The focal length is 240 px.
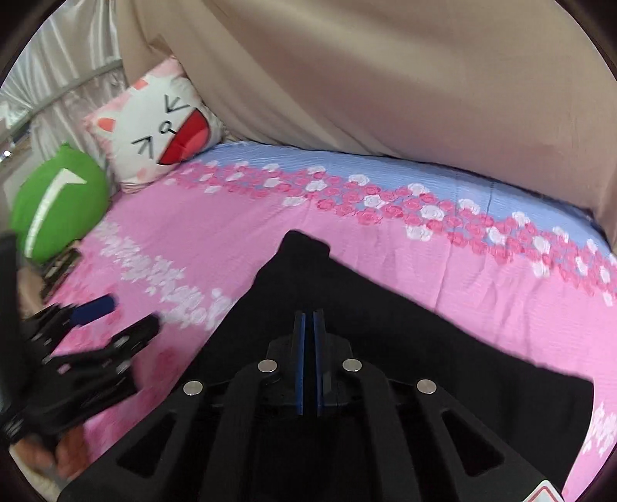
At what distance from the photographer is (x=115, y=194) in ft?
1.744

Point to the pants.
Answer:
[386,309]

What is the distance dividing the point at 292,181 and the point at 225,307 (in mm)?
263

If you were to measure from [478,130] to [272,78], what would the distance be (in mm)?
377

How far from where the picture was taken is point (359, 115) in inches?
13.65

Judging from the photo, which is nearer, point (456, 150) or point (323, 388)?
point (323, 388)

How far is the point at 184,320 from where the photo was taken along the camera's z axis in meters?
0.226

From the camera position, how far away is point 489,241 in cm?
25.3

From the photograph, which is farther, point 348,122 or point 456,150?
point 348,122

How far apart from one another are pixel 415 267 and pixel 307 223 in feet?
0.496

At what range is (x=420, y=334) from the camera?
0.576ft

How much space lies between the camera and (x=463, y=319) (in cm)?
19.1

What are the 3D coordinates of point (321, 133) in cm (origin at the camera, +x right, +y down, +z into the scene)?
(2.2, -26.1, 44.1)

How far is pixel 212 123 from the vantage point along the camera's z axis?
0.563 metres

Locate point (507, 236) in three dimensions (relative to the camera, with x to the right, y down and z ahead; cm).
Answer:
(28.0, -3.5, 25.4)

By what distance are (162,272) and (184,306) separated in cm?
8.4

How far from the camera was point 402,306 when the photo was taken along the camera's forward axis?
7.72 inches

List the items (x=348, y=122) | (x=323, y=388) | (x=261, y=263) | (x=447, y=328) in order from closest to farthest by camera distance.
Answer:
(x=323, y=388) < (x=447, y=328) < (x=261, y=263) < (x=348, y=122)
